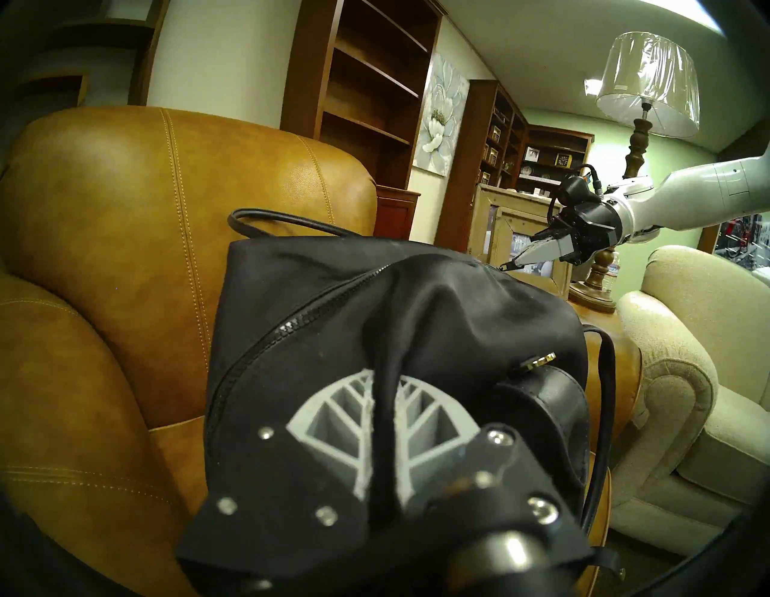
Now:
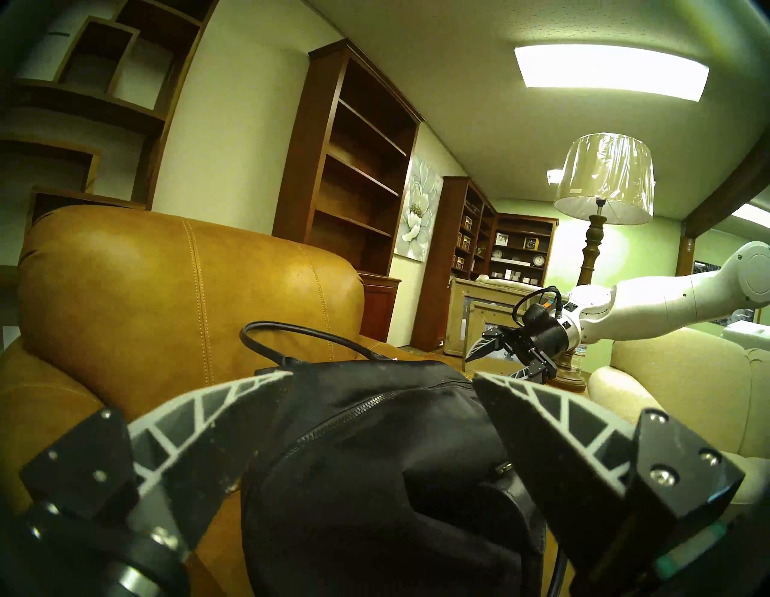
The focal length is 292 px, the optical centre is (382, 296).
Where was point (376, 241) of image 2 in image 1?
[392, 151]
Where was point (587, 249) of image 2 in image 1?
[631, 156]
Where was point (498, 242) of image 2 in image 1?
[528, 157]
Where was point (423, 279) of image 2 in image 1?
[444, 195]
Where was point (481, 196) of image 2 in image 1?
[511, 103]
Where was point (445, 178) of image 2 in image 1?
[472, 82]
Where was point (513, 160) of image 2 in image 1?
[547, 65]
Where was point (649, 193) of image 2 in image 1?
[696, 107]
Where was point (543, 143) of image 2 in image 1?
[580, 48]
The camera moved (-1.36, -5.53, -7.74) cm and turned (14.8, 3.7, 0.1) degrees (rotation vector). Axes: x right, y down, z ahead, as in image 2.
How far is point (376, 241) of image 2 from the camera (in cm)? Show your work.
In image 1: (392, 151)
Lens distortion: small
Corrected for the turn = (392, 151) rotated by (-14.8, -3.7, -0.1) degrees = (373, 236)
Disparity in y = 236 - 241 = -5 px, too small to triangulate
Depth ≈ 239.5 cm
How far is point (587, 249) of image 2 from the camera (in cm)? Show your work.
In image 1: (631, 156)
Lens distortion: too large to triangulate
Depth ≈ 103.1 cm
